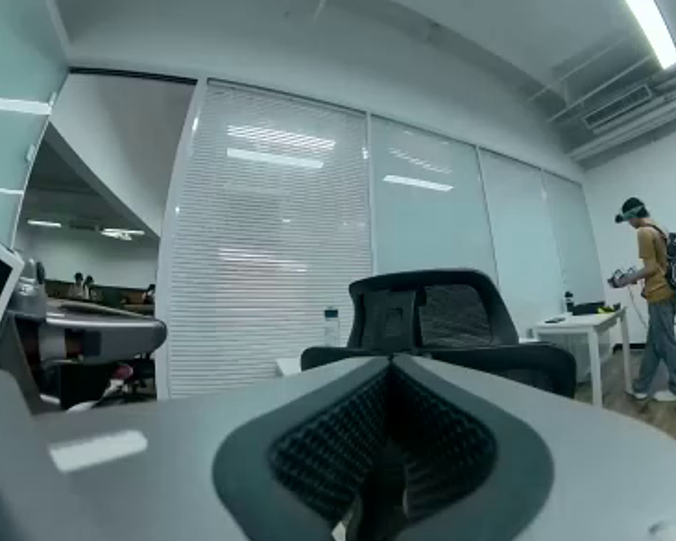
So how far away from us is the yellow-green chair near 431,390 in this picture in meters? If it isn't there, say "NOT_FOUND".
NOT_FOUND
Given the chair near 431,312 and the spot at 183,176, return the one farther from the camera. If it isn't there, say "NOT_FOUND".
Probably the spot at 183,176.
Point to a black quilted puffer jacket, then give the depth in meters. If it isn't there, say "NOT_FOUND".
NOT_FOUND
